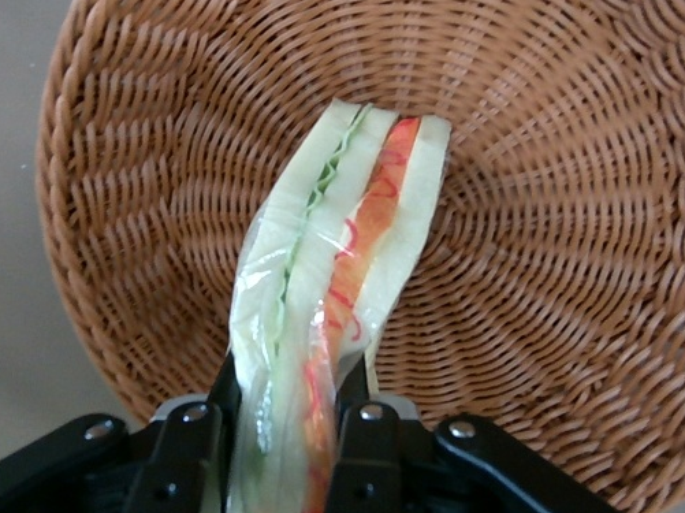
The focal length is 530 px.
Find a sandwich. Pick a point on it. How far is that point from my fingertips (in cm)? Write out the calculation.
Where the fingertips would meet: at (299, 371), depth ≈ 16.3 cm
Sandwich: at (342, 235), depth ≈ 15.9 cm
Ahead = object depth - fingertip depth = 15.9 - 16.3 = -0.4 cm
Right of the fingertips ≈ 1.3 cm
Down from the fingertips ≈ -4.2 cm
Straight-line distance = √(ahead² + right² + down²) = √((-0.4)² + 1.3² + (-4.2)²) = 4.4 cm
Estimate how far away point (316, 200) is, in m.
0.166
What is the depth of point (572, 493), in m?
0.091
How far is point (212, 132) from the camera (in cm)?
23.9
